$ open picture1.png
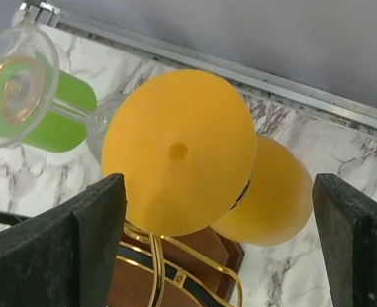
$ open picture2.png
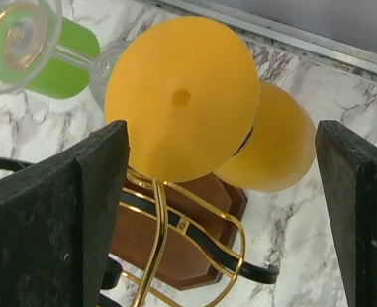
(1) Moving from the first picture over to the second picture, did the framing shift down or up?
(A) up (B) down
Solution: B
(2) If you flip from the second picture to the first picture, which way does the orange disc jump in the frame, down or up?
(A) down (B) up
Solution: A
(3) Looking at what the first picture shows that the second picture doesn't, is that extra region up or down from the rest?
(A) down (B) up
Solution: B
